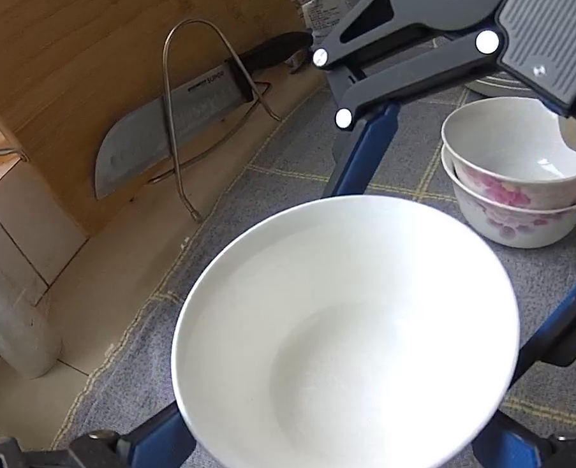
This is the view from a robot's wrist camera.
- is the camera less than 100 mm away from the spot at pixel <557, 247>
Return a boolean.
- False
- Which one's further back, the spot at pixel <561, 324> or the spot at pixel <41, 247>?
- The spot at pixel <41, 247>
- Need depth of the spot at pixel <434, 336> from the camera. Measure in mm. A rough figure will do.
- 160 mm
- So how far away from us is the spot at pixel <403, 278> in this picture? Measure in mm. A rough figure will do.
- 168 mm
